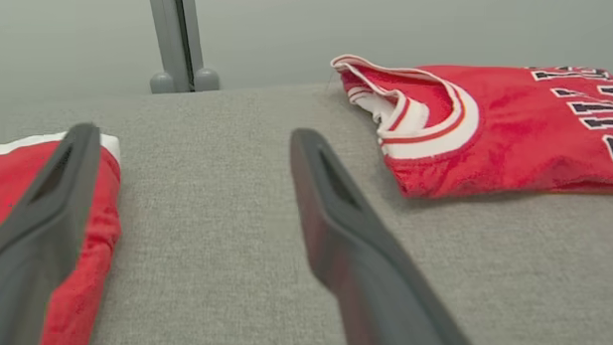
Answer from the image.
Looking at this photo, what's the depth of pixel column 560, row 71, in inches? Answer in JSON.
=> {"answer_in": 16.4}
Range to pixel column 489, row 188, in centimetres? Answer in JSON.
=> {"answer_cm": 31.9}
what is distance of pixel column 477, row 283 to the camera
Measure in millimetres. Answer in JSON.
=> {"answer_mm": 281}
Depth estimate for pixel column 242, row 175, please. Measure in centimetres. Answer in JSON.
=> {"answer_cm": 34.1}
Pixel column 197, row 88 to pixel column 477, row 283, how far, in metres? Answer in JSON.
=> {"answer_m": 0.559}
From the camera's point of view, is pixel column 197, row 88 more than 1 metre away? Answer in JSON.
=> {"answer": false}
